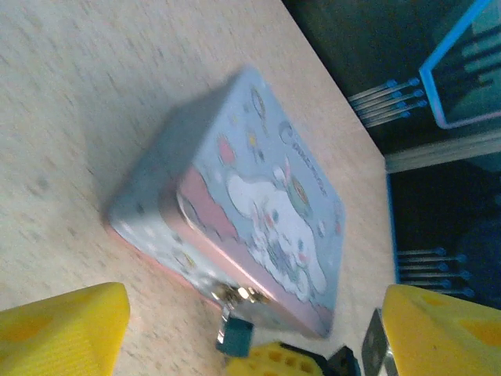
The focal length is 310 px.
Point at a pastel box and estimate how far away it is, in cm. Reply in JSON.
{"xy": [266, 204], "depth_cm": 19.3}
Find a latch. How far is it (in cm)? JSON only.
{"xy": [235, 295], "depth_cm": 19.1}
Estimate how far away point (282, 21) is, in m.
0.46
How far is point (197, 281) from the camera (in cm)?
20.3
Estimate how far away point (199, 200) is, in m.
0.15
